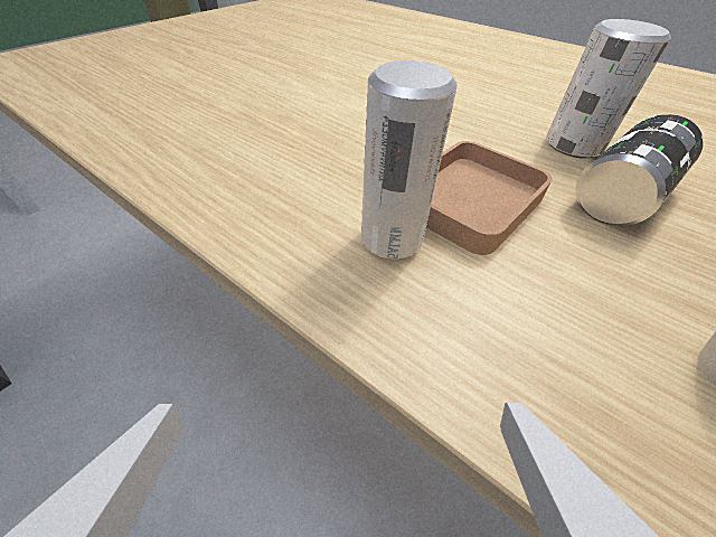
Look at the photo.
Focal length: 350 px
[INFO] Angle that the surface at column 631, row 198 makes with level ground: 90 deg
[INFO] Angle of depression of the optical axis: 48 deg
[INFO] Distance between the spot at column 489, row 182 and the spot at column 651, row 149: 12.9 cm
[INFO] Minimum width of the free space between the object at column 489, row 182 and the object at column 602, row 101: 8.9 cm
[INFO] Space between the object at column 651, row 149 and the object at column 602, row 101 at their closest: 1.3 cm
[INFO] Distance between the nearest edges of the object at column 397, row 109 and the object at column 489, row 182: 0.8 cm
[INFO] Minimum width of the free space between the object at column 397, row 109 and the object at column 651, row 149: 15.4 cm
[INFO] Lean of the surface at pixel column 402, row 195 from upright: 0 deg
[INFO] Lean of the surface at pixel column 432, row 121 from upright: 0 deg
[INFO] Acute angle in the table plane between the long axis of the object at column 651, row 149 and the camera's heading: 45 deg
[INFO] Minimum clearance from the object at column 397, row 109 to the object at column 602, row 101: 23.0 cm
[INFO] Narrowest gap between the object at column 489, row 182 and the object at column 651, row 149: 2.1 cm
